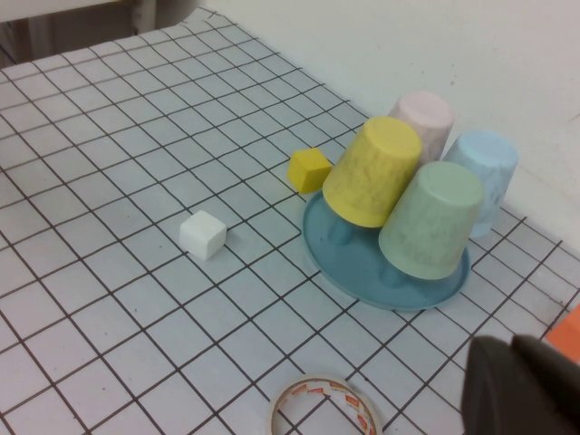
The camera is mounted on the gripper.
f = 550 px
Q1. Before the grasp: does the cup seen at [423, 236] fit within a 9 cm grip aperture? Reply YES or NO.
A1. YES

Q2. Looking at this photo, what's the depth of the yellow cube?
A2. 60.1 cm

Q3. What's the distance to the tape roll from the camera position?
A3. 43.9 cm

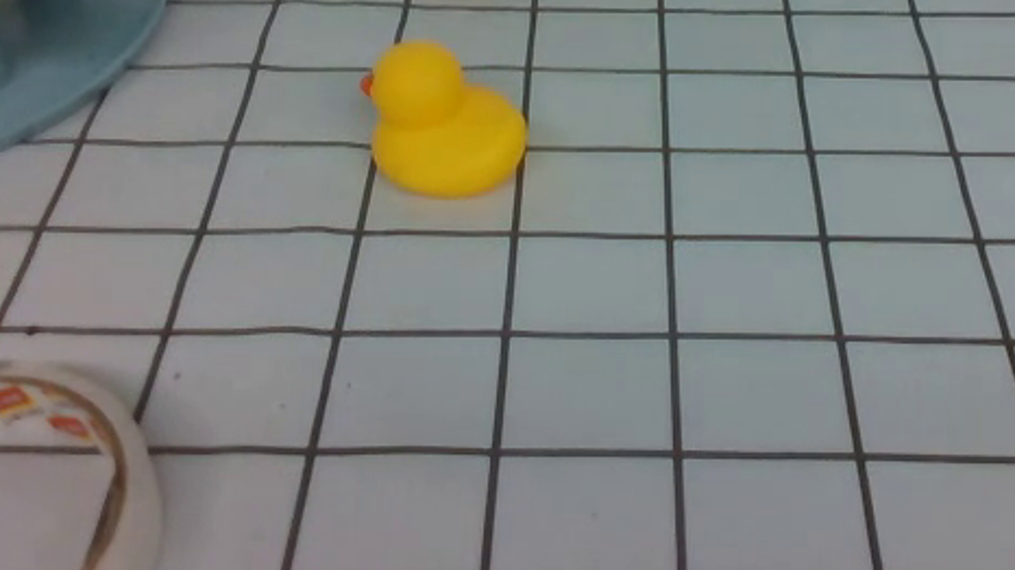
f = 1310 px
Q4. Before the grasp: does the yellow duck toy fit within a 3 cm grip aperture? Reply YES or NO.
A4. NO

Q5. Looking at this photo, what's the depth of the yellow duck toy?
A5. 40.9 cm

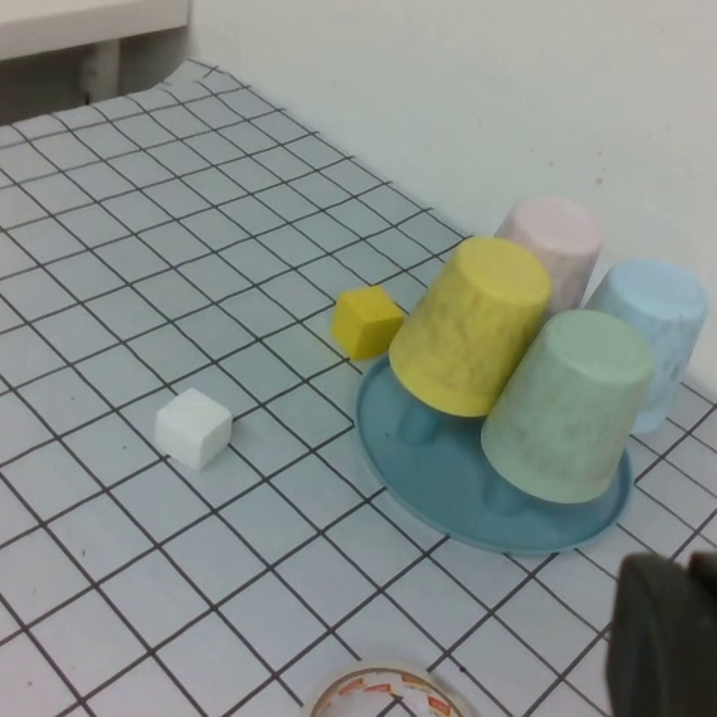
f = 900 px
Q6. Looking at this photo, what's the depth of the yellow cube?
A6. 60.8 cm

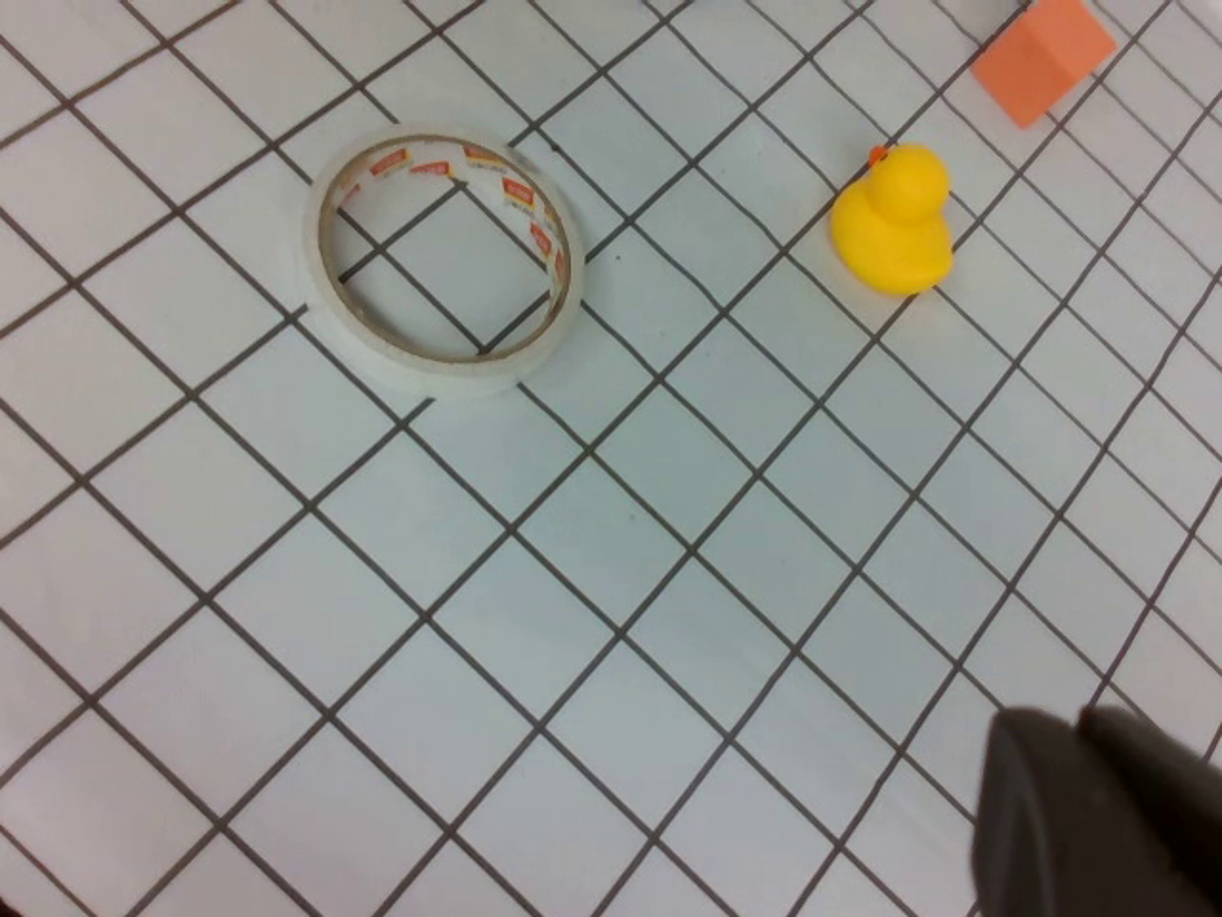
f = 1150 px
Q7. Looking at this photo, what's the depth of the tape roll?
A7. 38.4 cm

